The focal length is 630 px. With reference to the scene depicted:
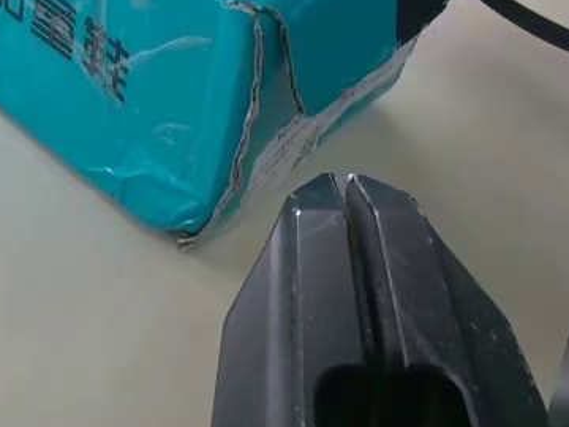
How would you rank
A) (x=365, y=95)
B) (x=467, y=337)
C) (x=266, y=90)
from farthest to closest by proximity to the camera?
1. (x=365, y=95)
2. (x=266, y=90)
3. (x=467, y=337)

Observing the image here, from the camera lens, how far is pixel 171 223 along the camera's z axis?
0.578 feet

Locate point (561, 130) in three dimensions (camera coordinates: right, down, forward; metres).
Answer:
(0.124, -0.037, 0.275)

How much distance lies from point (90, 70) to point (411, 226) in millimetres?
115

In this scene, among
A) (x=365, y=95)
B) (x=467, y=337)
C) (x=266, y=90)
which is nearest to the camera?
(x=467, y=337)

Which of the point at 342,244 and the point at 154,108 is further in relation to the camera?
the point at 154,108

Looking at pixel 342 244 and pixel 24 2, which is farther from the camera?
pixel 24 2

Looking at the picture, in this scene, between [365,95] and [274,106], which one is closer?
[274,106]

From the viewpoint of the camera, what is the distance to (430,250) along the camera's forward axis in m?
0.073

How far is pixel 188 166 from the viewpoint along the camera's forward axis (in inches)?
6.27

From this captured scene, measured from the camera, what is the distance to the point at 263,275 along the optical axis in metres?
0.072

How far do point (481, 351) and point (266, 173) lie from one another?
12.4 cm

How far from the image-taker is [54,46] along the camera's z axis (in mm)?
164

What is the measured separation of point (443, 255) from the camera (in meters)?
0.073

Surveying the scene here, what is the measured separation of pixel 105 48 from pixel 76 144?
0.132ft

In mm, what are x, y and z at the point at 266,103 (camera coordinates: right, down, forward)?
(-4, -26, 145)

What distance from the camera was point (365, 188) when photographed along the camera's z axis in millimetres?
83

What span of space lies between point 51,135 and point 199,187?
58mm

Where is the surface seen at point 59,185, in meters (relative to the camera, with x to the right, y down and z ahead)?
(-0.067, -0.009, 0.186)

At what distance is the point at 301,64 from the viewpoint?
145 millimetres

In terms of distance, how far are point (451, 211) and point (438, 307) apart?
6.47 inches

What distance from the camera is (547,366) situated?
195 mm
